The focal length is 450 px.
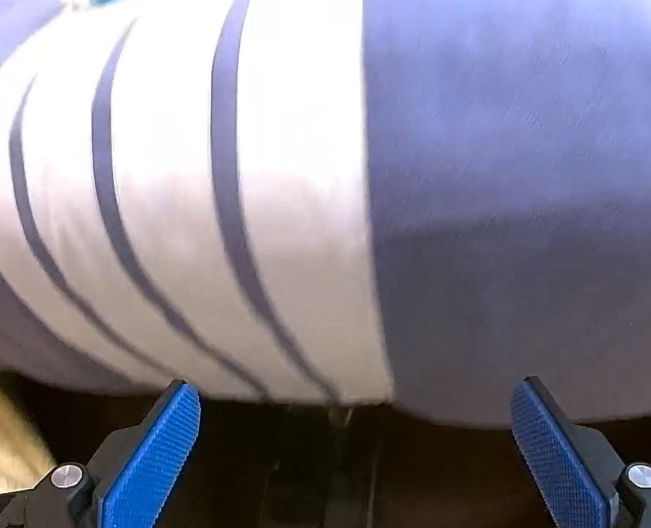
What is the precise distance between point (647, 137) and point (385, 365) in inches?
6.30

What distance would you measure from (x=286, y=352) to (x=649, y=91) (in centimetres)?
20.0

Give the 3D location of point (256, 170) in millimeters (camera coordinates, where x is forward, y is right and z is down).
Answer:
(148, -23, -31)

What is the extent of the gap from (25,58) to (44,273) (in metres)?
0.125

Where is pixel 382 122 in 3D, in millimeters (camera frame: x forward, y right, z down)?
(138, 18, -46)

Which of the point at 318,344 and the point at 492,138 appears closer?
the point at 492,138

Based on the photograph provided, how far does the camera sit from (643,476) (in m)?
0.062

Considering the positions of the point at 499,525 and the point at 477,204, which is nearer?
the point at 477,204

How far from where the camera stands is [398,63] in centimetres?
13.7

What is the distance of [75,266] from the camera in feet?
0.607

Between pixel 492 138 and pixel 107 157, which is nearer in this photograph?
pixel 492 138

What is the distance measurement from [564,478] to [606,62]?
0.450 feet

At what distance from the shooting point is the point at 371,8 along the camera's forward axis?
145 millimetres

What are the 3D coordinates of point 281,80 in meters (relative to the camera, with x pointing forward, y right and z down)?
(0.142, -0.015, -0.062)

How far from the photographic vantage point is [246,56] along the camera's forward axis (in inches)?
5.70

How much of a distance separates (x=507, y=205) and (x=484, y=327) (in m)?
0.056

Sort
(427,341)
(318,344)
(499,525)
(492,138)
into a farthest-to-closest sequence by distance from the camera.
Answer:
1. (499,525)
2. (318,344)
3. (427,341)
4. (492,138)

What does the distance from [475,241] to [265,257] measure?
0.243 ft

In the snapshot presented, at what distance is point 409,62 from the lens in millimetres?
136

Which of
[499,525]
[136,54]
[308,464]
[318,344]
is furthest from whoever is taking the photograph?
[499,525]

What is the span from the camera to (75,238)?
17.4 cm

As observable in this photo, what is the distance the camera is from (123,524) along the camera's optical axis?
6.7cm

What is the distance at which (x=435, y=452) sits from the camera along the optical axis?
0.439 metres
